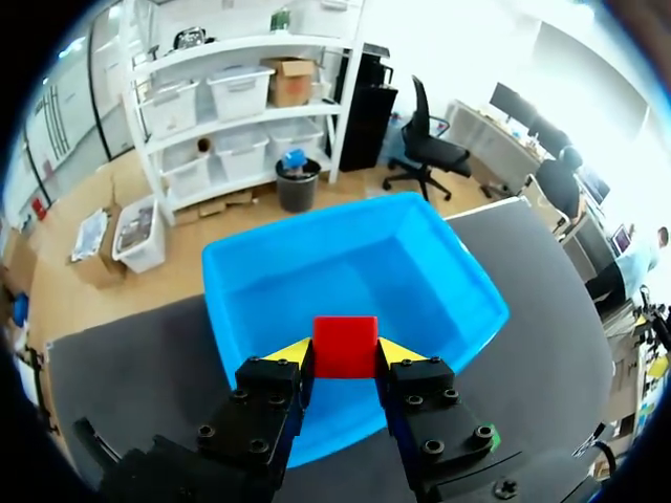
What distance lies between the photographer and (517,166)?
175.2cm

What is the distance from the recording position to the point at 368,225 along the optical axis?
9.16 inches

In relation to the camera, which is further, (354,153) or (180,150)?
(354,153)

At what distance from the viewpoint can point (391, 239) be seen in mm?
278

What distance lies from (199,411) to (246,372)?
0.484 feet

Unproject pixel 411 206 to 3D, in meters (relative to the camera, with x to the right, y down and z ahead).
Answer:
(0.075, -0.056, 0.239)

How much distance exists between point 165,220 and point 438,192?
200.1cm

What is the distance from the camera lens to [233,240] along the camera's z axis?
16.0 cm

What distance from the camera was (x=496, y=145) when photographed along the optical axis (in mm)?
1918

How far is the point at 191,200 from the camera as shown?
3.385 ft

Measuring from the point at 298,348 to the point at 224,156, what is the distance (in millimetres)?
1202

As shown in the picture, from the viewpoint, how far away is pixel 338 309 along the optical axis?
0.216 metres

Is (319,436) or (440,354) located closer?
(319,436)

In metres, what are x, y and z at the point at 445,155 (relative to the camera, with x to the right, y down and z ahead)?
(0.607, -0.614, 1.145)

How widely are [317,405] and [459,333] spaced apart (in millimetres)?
170

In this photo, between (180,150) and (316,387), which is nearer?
(316,387)

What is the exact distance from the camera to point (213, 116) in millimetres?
781

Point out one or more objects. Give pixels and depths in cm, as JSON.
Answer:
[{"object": "blue box", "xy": [461, 278], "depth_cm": 20.4}]
